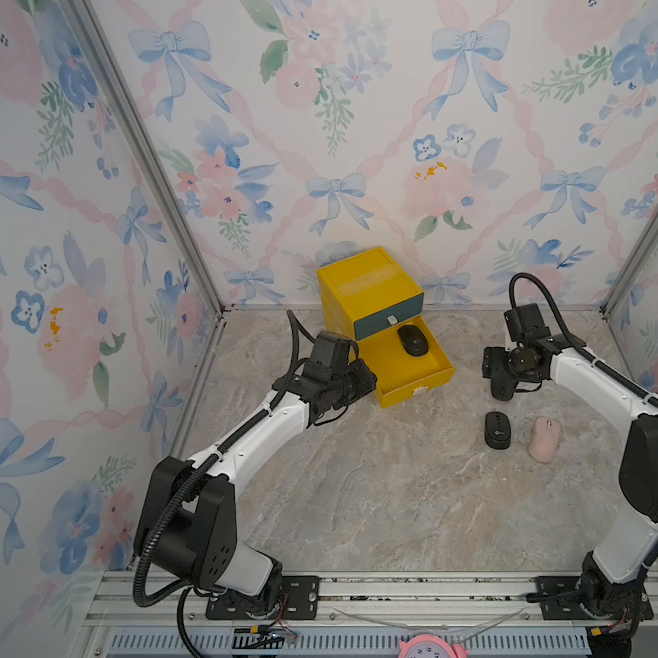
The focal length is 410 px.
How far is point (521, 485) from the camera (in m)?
0.903
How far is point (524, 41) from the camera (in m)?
0.769
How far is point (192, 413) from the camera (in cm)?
103.4
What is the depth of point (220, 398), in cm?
103.8
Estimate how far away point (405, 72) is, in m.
0.812
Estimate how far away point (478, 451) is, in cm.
95.2
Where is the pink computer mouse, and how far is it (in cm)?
(543, 440), 94.2 cm
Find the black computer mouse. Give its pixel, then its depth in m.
(498, 424), 0.967 m
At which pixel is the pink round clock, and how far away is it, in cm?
(420, 645), 69.1 cm
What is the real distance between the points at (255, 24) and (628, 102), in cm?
74.2
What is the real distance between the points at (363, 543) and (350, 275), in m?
0.600
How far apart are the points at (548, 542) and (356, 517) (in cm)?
39.3
